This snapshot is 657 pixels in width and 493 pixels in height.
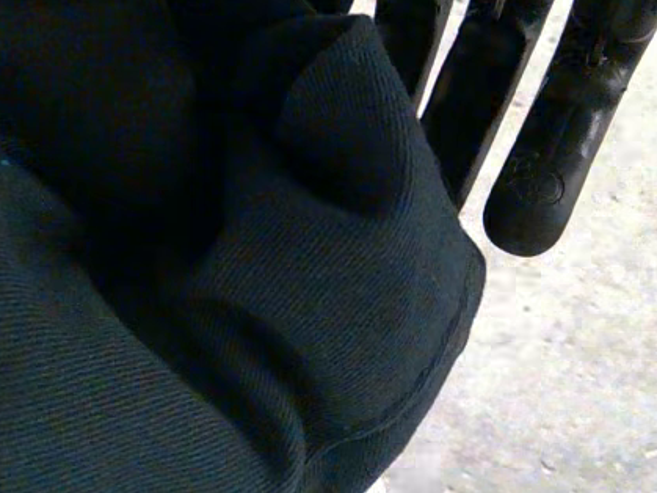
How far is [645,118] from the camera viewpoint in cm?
50.5

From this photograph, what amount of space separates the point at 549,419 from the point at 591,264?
155 millimetres

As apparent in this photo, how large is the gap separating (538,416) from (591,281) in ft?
0.451

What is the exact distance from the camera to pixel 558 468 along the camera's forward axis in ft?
1.963

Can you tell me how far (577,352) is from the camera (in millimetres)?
563

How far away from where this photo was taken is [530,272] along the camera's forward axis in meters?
0.534

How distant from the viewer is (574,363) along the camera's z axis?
566 millimetres

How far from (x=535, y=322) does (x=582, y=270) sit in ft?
0.201

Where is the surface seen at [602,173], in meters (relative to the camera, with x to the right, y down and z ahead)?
(0.232, -0.062, 0.516)

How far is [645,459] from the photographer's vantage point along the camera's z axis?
0.608m

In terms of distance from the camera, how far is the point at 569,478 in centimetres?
60.3

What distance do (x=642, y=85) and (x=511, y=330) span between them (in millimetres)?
232

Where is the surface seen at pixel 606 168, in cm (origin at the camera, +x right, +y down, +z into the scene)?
(23.4, -6.5, 51.5)

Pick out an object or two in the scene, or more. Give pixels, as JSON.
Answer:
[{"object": "dark cloth", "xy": [74, 336]}]

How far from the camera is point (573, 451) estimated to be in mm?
594
